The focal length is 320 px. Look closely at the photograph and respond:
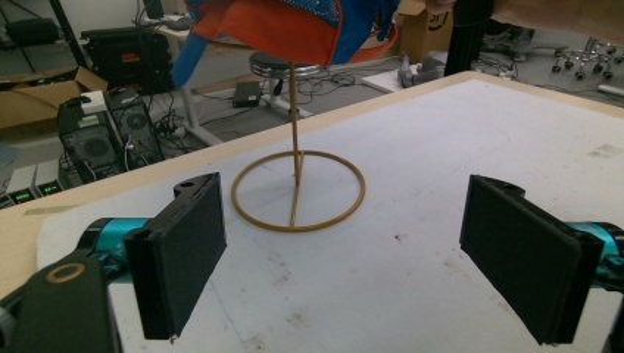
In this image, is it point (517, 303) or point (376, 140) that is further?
point (376, 140)

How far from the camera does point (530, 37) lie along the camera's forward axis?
3484 mm

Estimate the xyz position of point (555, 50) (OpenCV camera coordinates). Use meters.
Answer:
(2.560, -1.327, 3.335)

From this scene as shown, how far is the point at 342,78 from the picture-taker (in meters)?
2.853

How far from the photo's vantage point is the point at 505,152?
0.443 meters

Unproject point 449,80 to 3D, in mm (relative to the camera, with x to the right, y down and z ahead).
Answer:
(313, -220, 726)

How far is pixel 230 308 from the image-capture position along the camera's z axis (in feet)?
0.852

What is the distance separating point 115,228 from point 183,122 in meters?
2.056

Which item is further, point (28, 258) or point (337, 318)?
point (28, 258)

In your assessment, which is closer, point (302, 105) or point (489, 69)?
point (302, 105)

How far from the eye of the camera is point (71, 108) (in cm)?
139.3

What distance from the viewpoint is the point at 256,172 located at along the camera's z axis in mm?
423

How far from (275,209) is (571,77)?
367.6cm

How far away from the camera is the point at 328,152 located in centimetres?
46.1

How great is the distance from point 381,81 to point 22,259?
2.722m

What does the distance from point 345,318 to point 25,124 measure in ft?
8.633

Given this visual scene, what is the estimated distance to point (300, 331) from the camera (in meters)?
0.240
